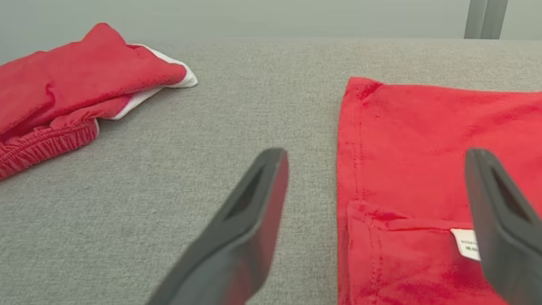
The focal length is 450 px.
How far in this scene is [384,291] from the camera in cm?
21.2

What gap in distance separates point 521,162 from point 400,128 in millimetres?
89

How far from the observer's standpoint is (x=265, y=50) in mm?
490

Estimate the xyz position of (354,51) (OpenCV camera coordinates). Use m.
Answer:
(0.090, -0.109, 0.473)

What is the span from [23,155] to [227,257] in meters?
0.294

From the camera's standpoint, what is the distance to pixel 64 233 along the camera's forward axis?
284mm

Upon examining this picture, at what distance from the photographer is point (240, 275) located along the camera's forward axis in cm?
7.9

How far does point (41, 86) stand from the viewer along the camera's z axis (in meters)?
0.353

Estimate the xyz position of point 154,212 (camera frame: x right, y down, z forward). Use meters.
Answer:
(-0.068, 0.036, 0.288)

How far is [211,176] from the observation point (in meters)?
0.308

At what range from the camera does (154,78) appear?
0.389 metres

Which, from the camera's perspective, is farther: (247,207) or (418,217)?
(418,217)

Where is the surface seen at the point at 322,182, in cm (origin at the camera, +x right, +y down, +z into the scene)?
(3.4, 1.9, 29.3)

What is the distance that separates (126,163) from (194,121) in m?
0.061

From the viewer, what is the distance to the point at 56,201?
307 mm

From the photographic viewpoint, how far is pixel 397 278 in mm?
216

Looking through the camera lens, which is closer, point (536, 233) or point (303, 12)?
point (536, 233)

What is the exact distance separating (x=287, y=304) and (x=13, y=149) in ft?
0.697

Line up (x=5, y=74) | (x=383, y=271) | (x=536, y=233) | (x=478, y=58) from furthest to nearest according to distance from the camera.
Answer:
(x=478, y=58), (x=5, y=74), (x=383, y=271), (x=536, y=233)

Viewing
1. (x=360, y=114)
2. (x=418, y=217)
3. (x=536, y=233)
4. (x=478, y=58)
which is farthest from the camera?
(x=478, y=58)

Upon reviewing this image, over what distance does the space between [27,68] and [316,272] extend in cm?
31.0

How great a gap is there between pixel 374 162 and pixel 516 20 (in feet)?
2.232

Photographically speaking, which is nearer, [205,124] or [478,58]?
[205,124]
